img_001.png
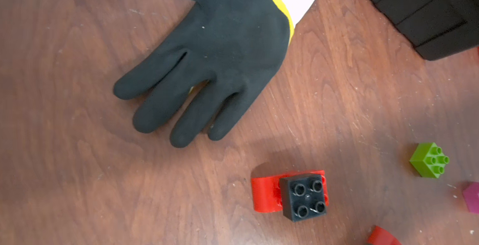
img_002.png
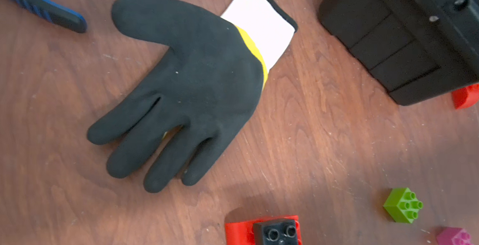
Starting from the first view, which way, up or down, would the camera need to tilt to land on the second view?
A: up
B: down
A
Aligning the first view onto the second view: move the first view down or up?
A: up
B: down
B
